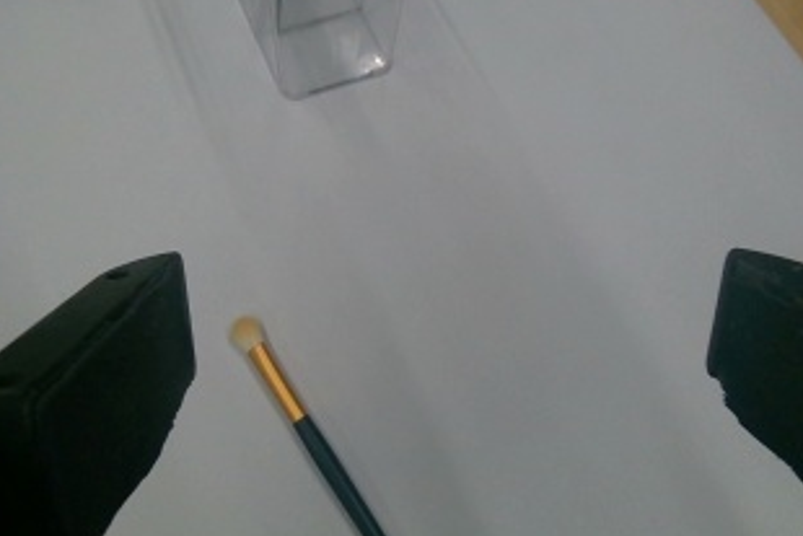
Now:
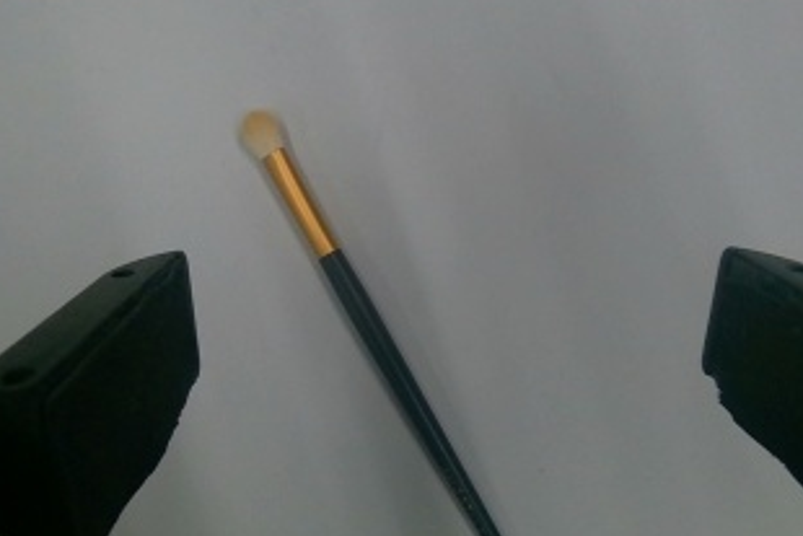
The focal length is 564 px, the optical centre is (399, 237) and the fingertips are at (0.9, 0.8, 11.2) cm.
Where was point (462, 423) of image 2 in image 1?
out of view
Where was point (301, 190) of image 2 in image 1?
[278, 373]
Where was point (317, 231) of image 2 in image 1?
[290, 402]
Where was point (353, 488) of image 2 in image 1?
out of view
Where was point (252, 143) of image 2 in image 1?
[240, 341]
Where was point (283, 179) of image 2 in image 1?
[264, 366]
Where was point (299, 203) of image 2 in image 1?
[276, 382]
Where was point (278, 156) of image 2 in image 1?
[259, 349]
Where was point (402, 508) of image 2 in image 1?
out of view
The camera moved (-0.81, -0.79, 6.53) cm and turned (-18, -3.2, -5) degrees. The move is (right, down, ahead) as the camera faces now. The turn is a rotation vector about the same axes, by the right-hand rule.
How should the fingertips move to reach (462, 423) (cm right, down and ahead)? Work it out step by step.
Match in image 1: out of view, so can't triangulate
Estimated depth ≈ 17.4 cm
Right of the camera = (x − centre x) × depth / focal length = (462 − 399) × 17.4 / 564 = 1.9 cm
Down from the camera = (y − centre y) × depth / focal length = (423 − 237) × 17.4 / 564 = 5.7 cm
Offset = (right, down, depth) − fingertips = (1.9, 5.7, 17.4) − (0.9, 0.8, 11.2) = (1.0, 4.9, 6.2) cm
Between the fingers? no
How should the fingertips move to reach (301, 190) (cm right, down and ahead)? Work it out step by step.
Match in image 1: (278, 373)
Lens distortion: small
With the camera's turn undone = (278, 373) rotated by (18, 3.2, 5) degrees = (310, 184)
Parallax in x = 310 − 301 = 9 px, too small to triangulate
Estimated depth ≈ 16.5 cm
Right of the camera = (x − centre x) × depth / focal length = (301 − 399) × 16.5 / 564 = -2.9 cm
Down from the camera = (y − centre y) × depth / focal length = (190 − 237) × 16.5 / 564 = -1.4 cm
Offset = (right, down, depth) − fingertips = (-2.9, -1.4, 16.5) − (0.9, 0.8, 11.2) = (-3.8, -2.2, 5.3) cm
Between the fingers? no
